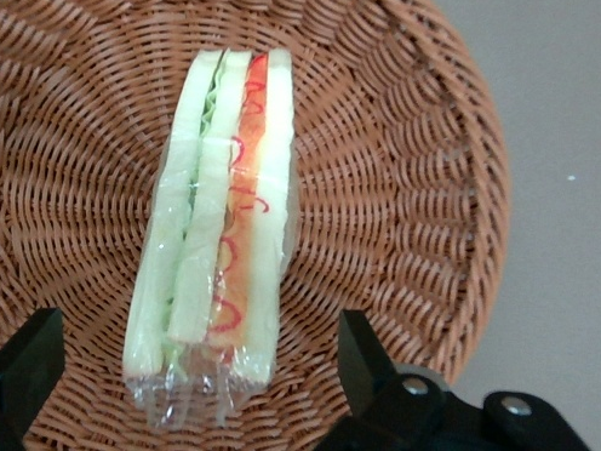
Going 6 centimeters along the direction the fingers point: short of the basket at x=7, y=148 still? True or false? True
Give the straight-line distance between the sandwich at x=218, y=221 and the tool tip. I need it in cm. 3.3 centimeters
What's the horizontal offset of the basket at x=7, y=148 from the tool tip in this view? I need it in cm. 11.5 centimeters left
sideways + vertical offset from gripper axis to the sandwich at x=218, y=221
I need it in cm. 0.5 centimeters right; 3.1 centimeters up
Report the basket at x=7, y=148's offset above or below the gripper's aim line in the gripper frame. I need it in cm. 4.6 centimeters up
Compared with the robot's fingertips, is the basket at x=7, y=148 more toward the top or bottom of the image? Top
